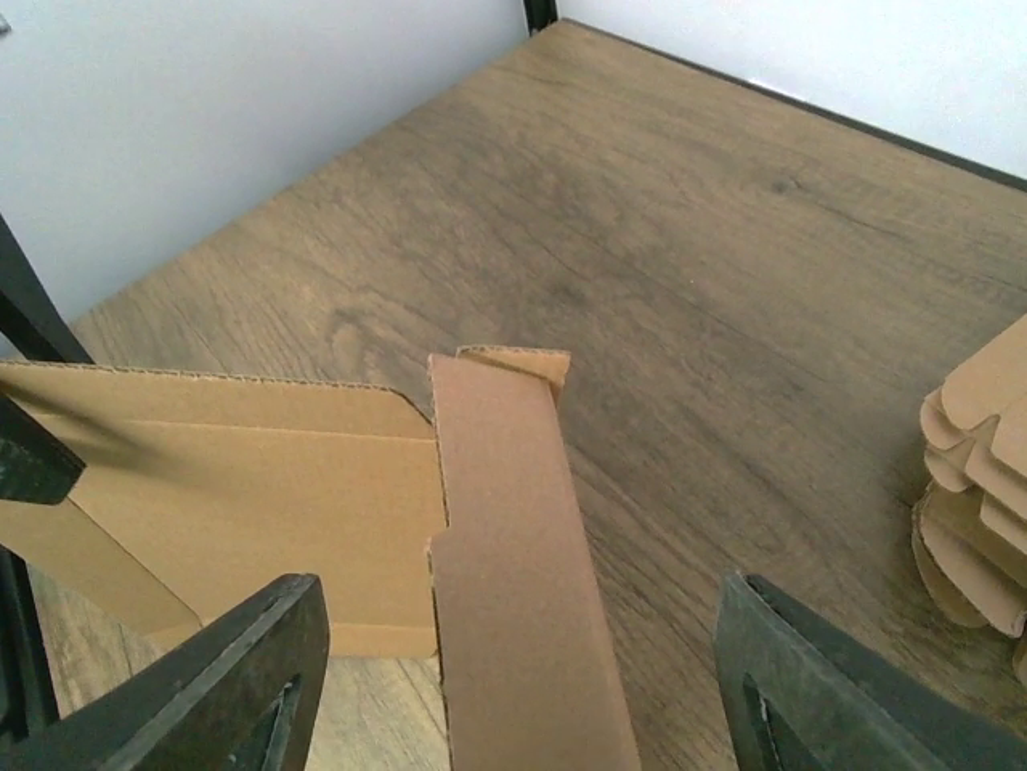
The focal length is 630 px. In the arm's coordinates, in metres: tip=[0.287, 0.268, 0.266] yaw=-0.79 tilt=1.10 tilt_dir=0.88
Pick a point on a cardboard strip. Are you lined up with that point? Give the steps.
Cardboard strip: pixel (530, 665)
Going straight down, the gripper lands at: (530, 628)
Error right in the picture ≈ 0.000 m
Error up in the picture ≈ -0.006 m
Picture right, in the arm's axes = (cos(yaw), sin(yaw)) = (cos(-0.79), sin(-0.79)) = (0.704, -0.710)
Picture up, in the arm's axes = (-sin(yaw), cos(yaw)) = (0.710, 0.704)
Move = error right × picture right + error up × picture up = 0.000 × (0.704, -0.710) + (-0.006) × (0.710, 0.704) = (-0.004, -0.004) m
Target = tip + move = (0.287, 0.268) + (-0.004, -0.004) = (0.283, 0.264) m
Distance to move = √((-0.004)² + (-0.004)²) = 0.006 m
Lined up (within 0.02 m)? 0.006 < 0.02, so yes
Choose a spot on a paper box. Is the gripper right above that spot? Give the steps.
Paper box: pixel (222, 485)
Going straight down, the gripper lands at: (530, 628)
Error right in the picture ≈ -0.106 m
Error up in the picture ≈ 0.062 m
Picture right, in the arm's axes = (cos(yaw), sin(yaw)) = (cos(-0.79), sin(-0.79)) = (0.704, -0.710)
Picture up, in the arm's axes = (-sin(yaw), cos(yaw)) = (0.710, 0.704)
Move = error right × picture right + error up × picture up = -0.106 × (0.704, -0.710) + 0.062 × (0.710, 0.704) = (-0.031, 0.119) m
Target = tip + move = (0.287, 0.268) + (-0.031, 0.119) = (0.256, 0.387) m
Distance to move = √((-0.031)² + 0.119²) = 0.123 m
Lined up (within 0.02 m)? 0.123 ≥ 0.02, so no
